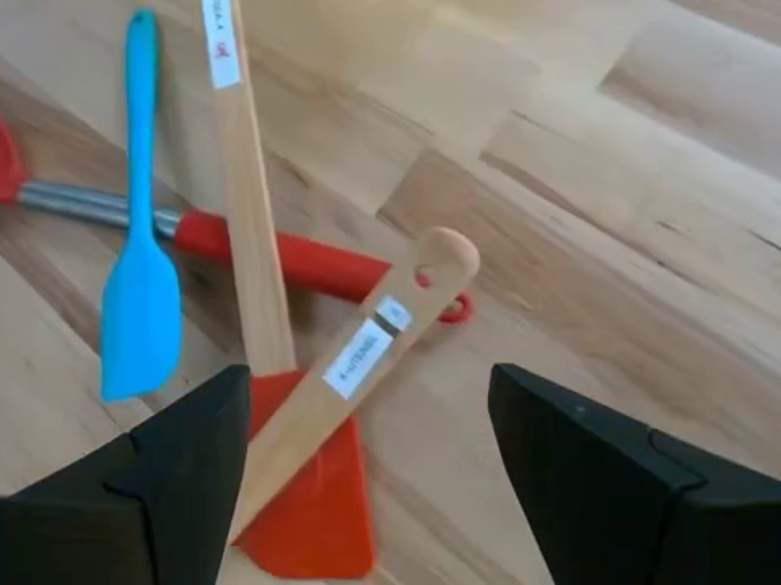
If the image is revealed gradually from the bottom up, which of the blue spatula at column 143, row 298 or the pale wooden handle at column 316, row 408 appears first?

the pale wooden handle

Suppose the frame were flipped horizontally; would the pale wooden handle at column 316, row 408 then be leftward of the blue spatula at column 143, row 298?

yes

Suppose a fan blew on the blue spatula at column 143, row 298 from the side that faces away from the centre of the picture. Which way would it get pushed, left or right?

right

